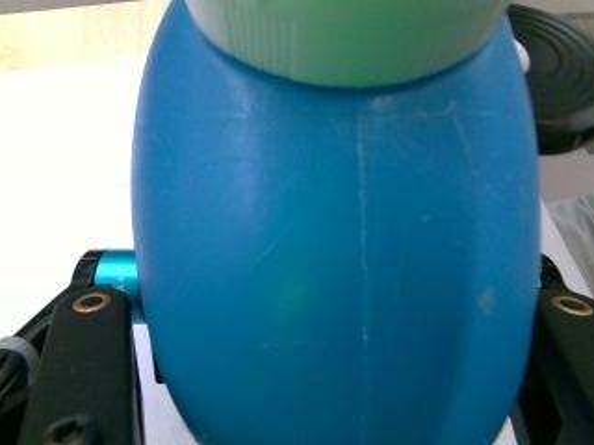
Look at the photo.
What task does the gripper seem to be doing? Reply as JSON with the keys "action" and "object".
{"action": "grasping", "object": "plastic container"}
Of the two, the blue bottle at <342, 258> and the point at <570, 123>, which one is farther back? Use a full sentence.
Between the blue bottle at <342, 258> and the point at <570, 123>, the more distant from the lens is the point at <570, 123>.
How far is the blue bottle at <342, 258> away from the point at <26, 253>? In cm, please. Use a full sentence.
The straight-line distance between the blue bottle at <342, 258> and the point at <26, 253> is 29.0 centimeters.
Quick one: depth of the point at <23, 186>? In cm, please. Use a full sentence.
The camera is separated from the point at <23, 186> by 29.5 centimeters.
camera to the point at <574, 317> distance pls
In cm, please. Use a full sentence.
The point at <574, 317> lies at roughly 7.5 centimeters from the camera.
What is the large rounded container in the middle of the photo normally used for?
It is normally used for holding and storing contents such as a liquid.
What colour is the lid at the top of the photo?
The lid is green.
